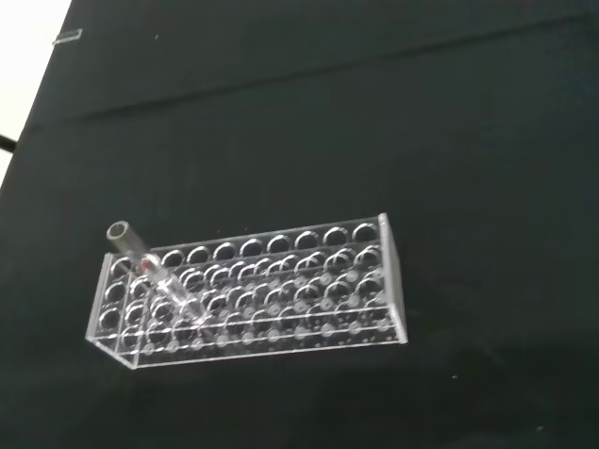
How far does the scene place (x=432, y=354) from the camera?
1.494 ft

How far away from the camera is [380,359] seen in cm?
46.4

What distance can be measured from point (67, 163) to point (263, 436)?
1.405 ft

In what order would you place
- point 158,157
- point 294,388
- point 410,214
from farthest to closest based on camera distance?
point 158,157
point 410,214
point 294,388

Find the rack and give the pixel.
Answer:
(308, 282)

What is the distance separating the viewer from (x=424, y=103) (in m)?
0.602

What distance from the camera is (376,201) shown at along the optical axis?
550mm

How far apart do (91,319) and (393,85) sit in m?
0.388

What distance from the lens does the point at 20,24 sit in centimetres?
85.9

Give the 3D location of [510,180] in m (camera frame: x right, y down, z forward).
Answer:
(0.191, -0.040, 0.522)

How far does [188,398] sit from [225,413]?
39mm

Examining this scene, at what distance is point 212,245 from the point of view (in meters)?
0.491

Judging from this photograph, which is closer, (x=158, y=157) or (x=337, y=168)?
(x=337, y=168)

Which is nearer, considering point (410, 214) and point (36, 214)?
point (410, 214)

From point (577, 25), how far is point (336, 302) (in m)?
0.401

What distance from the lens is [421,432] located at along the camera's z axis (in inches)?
16.79

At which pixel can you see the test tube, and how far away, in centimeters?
[140,257], 43.9 centimeters

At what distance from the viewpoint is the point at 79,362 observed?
0.543 meters

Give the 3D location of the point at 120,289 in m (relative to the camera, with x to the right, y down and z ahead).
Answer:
(-0.158, 0.057, 0.510)
